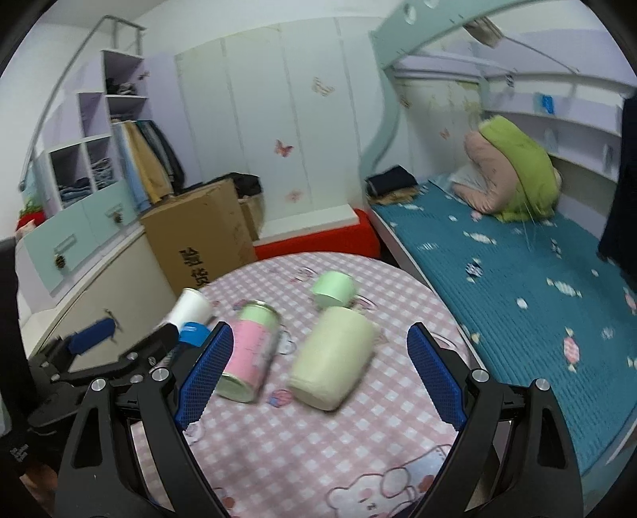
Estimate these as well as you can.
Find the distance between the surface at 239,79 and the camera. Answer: 127.5 centimetres
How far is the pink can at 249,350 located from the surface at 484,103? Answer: 225.3 centimetres
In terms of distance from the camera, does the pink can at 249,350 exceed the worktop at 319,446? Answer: Yep
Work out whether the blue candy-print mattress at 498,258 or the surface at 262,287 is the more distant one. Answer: The blue candy-print mattress at 498,258
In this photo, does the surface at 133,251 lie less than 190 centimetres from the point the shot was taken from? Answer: Yep
